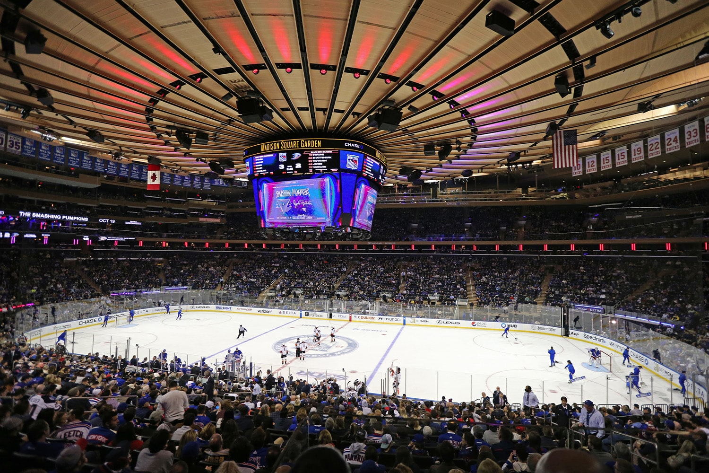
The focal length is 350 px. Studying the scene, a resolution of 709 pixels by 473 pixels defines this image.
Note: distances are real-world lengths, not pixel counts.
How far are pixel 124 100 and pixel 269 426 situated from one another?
30.7 feet

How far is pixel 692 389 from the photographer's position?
37.8 feet

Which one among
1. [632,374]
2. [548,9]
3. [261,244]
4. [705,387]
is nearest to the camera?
[548,9]

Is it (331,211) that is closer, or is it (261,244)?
(331,211)

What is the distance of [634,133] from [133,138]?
899 inches

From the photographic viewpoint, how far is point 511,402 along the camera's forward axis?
13.9m

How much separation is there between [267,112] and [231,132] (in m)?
3.48

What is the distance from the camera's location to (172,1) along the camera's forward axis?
5828mm

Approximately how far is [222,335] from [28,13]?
22612mm

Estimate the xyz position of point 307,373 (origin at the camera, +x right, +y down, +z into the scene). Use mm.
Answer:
(-1994, 5880, 15023)

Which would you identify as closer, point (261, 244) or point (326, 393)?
point (326, 393)

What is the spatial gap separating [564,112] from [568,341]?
62.9 feet

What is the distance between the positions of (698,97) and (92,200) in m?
43.7

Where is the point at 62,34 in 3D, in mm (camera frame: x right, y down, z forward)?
(-5603, -3870, 6734)

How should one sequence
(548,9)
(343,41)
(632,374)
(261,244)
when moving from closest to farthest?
1. (548,9)
2. (343,41)
3. (632,374)
4. (261,244)

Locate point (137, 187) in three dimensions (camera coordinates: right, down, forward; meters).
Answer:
(-24.11, -5.48, 38.94)

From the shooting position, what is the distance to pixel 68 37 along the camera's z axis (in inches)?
271

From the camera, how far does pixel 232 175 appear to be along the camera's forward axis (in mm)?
22000

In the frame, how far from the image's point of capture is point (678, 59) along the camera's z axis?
7.80 meters

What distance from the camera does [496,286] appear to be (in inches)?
1374

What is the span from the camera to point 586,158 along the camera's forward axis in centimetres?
2102

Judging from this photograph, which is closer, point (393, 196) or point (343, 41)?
point (343, 41)

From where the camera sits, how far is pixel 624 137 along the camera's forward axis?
1800 centimetres
